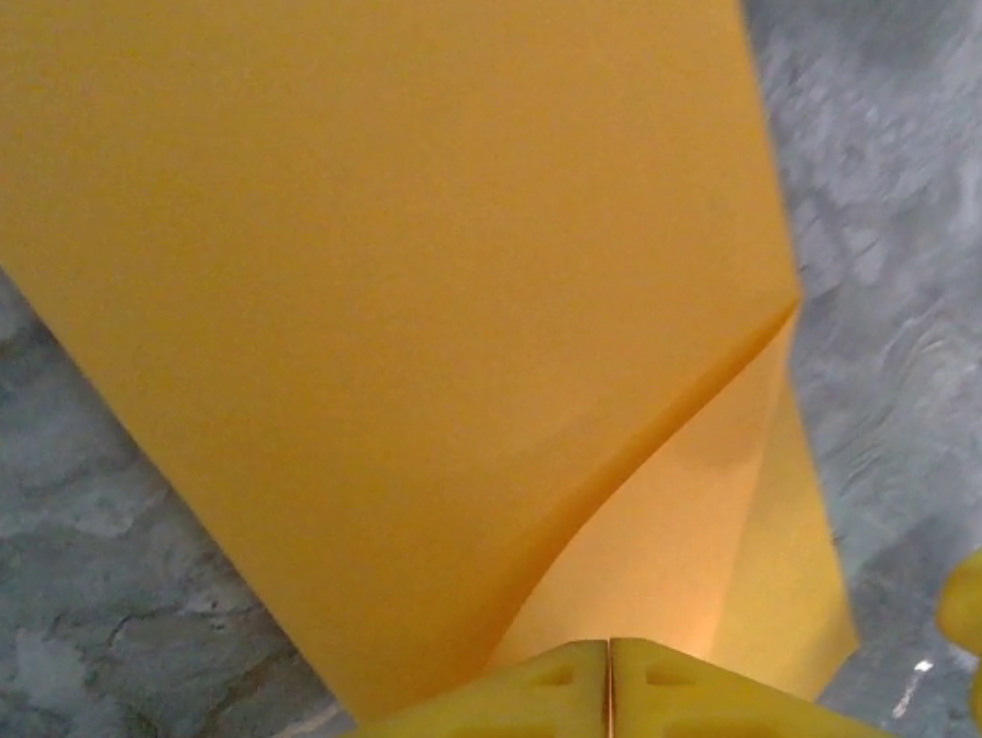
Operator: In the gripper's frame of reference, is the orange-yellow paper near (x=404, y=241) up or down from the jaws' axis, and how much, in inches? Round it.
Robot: Up: 2 inches.
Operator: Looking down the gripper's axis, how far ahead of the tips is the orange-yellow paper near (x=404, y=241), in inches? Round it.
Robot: 1 inch.
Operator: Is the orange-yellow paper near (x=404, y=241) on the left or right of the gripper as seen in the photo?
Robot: Left.
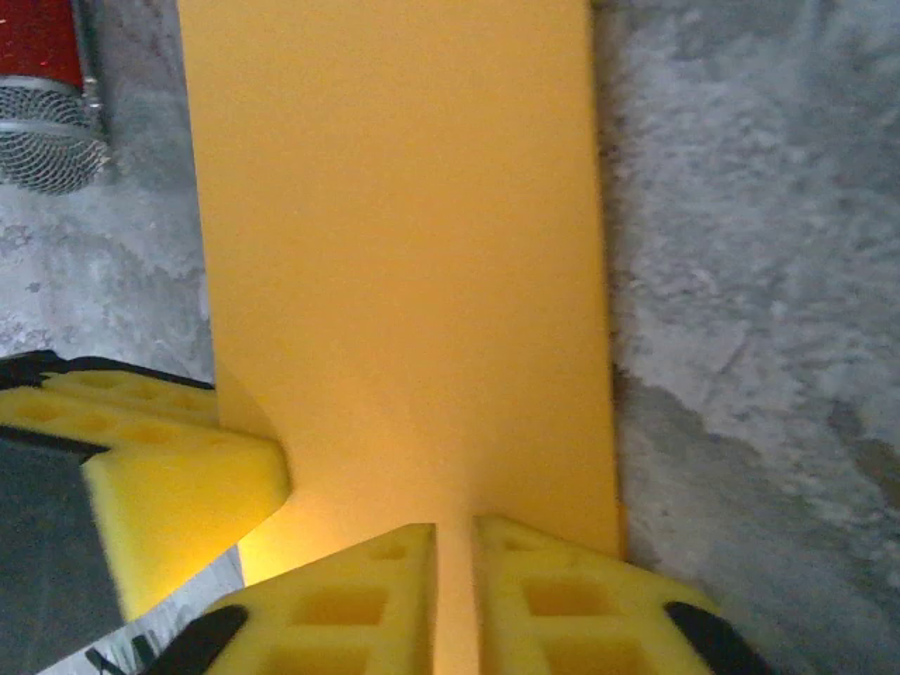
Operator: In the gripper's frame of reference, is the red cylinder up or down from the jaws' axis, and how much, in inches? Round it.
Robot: Up: 3 inches.
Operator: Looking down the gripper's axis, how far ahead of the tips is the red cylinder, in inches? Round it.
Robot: 8 inches.
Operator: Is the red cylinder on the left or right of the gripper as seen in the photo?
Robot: Left.
